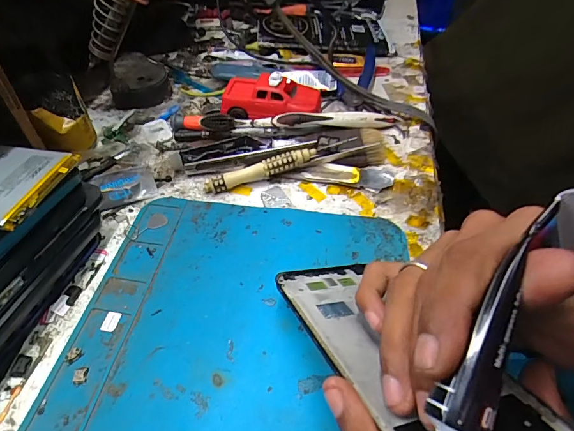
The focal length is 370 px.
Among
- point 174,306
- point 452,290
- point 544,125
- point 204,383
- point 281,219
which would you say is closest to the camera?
point 452,290

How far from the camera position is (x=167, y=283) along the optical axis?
23.8 centimetres

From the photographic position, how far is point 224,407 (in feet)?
0.62

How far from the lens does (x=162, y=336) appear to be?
0.702 ft

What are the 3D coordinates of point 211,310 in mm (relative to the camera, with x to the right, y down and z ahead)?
(-47, 58, 225)

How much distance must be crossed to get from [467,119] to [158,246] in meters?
0.53

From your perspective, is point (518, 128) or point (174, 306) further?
point (518, 128)

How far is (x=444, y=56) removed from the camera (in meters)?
0.57

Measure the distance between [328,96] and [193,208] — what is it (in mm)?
195

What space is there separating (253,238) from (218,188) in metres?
0.06

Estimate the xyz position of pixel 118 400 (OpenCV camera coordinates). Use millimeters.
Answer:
(-89, 97, 189)

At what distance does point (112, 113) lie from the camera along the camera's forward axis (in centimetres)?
38.2

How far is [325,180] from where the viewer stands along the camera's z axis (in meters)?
0.30

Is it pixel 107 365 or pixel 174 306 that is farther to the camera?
pixel 174 306

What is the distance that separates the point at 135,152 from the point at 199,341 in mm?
197

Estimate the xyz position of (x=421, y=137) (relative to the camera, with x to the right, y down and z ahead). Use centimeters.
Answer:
(12.2, -7.1, 35.1)

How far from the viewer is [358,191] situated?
300mm

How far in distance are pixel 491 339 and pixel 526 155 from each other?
58.4 centimetres

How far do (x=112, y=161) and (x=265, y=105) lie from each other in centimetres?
14.9

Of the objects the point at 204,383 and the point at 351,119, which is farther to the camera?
the point at 351,119

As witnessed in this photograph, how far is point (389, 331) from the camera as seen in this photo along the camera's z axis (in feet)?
0.50

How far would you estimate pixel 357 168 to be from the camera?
1.026 ft

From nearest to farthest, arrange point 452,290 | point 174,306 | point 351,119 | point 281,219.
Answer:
point 452,290
point 174,306
point 281,219
point 351,119
